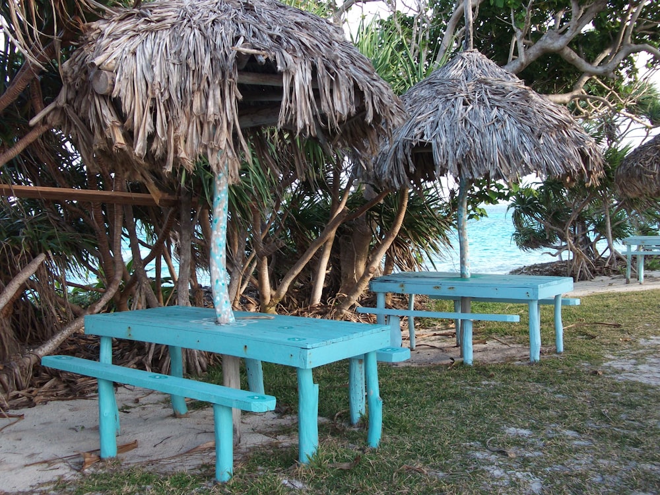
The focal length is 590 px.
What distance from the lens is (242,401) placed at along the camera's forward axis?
2529 mm

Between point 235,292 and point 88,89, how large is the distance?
2.81 metres

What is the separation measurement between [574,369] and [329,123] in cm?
297

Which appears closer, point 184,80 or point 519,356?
point 184,80

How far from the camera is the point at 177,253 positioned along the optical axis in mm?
5672

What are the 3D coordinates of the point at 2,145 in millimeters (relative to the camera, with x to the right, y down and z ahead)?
(-2337, -729, 4219)

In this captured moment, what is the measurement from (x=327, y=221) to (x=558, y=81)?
19.9 ft

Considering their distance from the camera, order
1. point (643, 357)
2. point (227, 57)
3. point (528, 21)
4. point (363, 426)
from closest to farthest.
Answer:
point (227, 57) → point (363, 426) → point (643, 357) → point (528, 21)

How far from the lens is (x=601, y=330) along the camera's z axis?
247 inches

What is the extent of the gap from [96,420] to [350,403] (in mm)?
1646

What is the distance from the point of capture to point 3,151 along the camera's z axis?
3922mm

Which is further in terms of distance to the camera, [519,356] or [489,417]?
[519,356]

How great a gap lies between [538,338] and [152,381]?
11.3 ft

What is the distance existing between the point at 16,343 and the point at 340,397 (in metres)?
2.47

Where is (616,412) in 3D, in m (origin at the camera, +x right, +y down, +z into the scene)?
(1.79, 1.03, 3.68)

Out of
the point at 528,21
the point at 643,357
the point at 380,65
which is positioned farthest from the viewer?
the point at 528,21

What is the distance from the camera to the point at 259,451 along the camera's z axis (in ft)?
10.3

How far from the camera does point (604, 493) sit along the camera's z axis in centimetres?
261

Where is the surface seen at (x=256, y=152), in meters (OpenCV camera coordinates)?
(-0.52, -0.66, 4.14)

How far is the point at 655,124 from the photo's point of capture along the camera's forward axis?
38.3 feet

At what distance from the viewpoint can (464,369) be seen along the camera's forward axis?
15.9ft

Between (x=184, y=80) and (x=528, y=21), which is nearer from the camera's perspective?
(x=184, y=80)

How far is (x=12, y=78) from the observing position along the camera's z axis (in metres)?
4.06
